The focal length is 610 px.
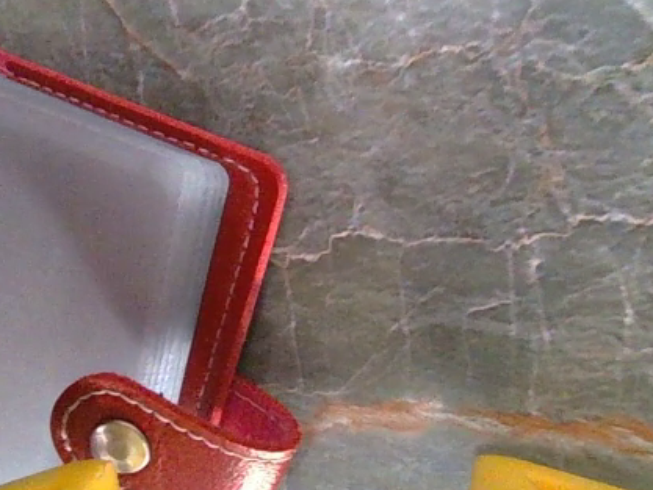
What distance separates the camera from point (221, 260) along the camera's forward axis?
3.96 inches

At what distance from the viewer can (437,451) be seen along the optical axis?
0.331 feet

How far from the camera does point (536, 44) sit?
0.082 m

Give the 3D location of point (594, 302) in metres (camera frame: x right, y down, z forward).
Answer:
(0.037, 0.008, 0.087)

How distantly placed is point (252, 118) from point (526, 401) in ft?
0.200

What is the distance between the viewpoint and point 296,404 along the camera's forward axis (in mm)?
108

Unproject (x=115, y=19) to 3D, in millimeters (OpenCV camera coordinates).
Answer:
(-36, -38, 102)

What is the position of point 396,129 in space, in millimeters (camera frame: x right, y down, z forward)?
(10, -17, 90)

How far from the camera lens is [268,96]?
3.77 inches

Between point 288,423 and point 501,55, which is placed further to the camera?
point 288,423

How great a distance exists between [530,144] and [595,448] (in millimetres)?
46

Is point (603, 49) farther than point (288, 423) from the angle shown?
No

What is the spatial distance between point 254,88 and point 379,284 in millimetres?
37

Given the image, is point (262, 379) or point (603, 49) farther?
point (262, 379)

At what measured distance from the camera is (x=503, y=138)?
0.086 m

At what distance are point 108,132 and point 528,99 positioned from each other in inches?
2.45

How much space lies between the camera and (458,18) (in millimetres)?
84

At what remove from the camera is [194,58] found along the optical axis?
9.8 centimetres

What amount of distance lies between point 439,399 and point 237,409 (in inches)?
1.39

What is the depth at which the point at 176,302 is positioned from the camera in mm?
100
